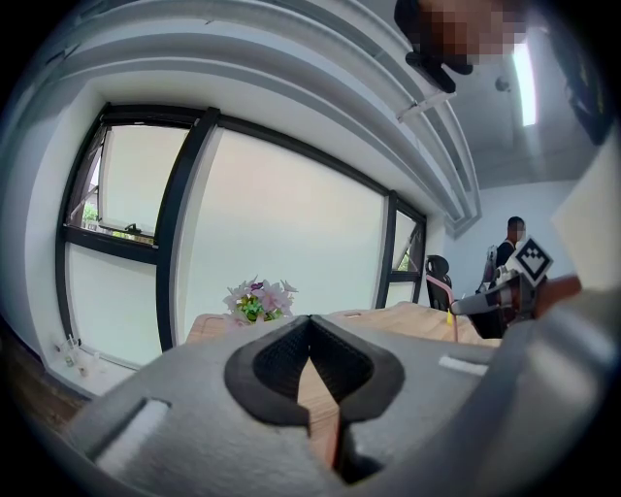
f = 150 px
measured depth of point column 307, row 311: 101.6 cm
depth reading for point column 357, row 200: 122.6 cm
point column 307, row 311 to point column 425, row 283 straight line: 172.1 cm
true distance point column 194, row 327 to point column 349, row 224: 115.9 cm
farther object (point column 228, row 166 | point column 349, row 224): Point column 349, row 224
